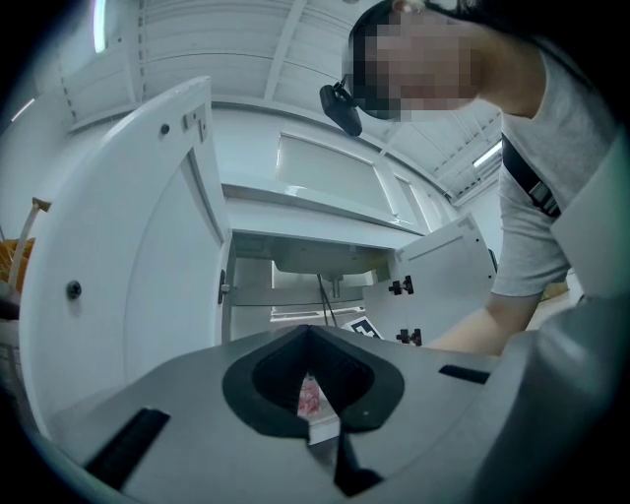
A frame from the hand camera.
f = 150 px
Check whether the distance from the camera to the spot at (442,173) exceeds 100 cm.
Yep.
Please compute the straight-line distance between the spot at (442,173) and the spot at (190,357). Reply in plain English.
The actual distance between the spot at (442,173) and the spot at (190,357) is close to 433.1 cm.
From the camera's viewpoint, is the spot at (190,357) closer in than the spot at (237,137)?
Yep.
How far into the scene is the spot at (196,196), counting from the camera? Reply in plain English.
The spot at (196,196) has a depth from the camera of 13.9 cm.
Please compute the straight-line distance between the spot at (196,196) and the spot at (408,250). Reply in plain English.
The actual distance between the spot at (196,196) and the spot at (408,250) is close to 58.0 cm.
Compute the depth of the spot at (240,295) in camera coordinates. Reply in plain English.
The spot at (240,295) appears at a camera distance of 63.7 cm.
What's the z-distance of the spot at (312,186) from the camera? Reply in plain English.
Seen from the camera, the spot at (312,186) lies at a depth of 132.5 cm.
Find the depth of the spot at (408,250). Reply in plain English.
The spot at (408,250) appears at a camera distance of 47.3 cm.
